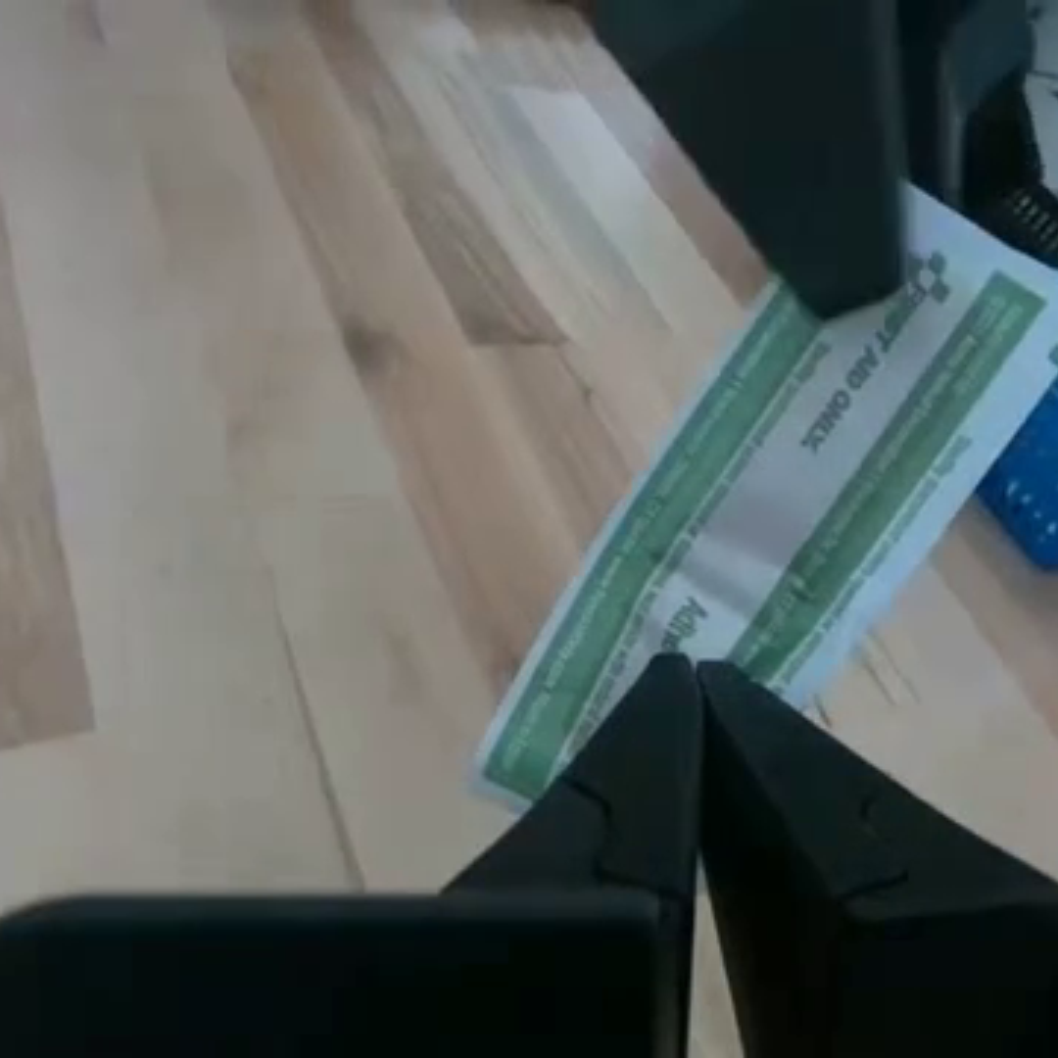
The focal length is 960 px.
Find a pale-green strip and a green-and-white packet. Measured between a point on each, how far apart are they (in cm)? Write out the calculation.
Pale-green strip: at (971, 357), depth ≈ 10.7 cm
Green-and-white packet: at (853, 415), depth ≈ 11.1 cm
Offset across the image ≈ 1.4 cm
Depth offset = 11.1 − 10.7 = 0.4 cm
Straight-line distance = √(offset across the image² + depth offset²) = √(1.4² + 0.4²) = 1.5 cm
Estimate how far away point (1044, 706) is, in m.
0.311
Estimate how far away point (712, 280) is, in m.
0.411
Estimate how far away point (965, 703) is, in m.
0.299
